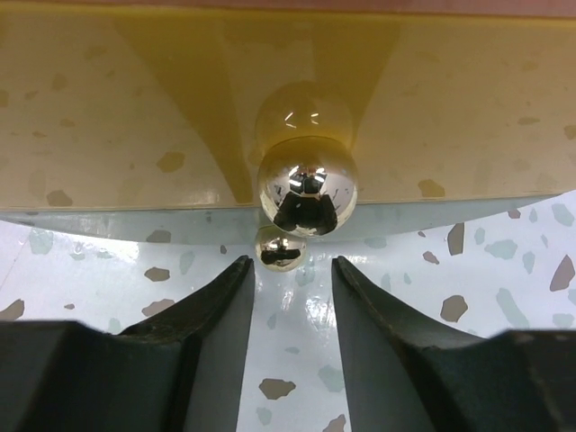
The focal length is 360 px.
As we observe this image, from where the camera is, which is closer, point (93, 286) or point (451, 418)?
point (451, 418)

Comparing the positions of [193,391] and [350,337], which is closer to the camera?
[193,391]

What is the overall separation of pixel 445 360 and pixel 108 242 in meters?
0.205

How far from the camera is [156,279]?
0.203 meters

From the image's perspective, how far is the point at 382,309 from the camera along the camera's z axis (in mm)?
88

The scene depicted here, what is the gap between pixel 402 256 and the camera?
221 millimetres

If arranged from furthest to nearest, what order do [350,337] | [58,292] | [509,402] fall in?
1. [58,292]
2. [350,337]
3. [509,402]

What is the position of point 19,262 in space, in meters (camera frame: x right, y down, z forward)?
(-0.156, 0.023, 0.198)

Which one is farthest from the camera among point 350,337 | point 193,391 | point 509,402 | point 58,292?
point 58,292

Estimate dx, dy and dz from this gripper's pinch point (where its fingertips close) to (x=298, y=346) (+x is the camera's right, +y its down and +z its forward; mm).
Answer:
(3, 53, 52)

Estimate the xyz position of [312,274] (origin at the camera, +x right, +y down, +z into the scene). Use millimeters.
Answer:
(10, 31, 212)

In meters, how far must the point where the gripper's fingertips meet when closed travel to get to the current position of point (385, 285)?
0.089

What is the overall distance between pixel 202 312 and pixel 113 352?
0.046m

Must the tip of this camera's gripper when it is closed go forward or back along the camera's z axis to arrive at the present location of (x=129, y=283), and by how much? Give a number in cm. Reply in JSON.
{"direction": "forward", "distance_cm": 5.2}

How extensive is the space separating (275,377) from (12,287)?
0.508 ft

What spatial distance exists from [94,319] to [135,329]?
0.147m

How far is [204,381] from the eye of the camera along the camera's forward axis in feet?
0.224

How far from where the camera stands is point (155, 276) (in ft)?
0.667

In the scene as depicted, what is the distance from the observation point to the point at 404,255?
0.724 ft

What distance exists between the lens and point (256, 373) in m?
0.196

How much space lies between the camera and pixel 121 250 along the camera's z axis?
20.4 centimetres

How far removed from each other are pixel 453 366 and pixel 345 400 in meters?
0.175

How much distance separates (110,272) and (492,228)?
0.239m

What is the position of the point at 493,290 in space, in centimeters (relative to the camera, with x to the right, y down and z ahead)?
(12.5, 4.3, 22.1)

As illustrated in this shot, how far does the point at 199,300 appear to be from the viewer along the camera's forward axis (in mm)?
95

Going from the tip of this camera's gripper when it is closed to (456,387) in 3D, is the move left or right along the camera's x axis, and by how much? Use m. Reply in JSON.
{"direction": "right", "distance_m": 0.021}

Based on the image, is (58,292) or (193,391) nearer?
(193,391)
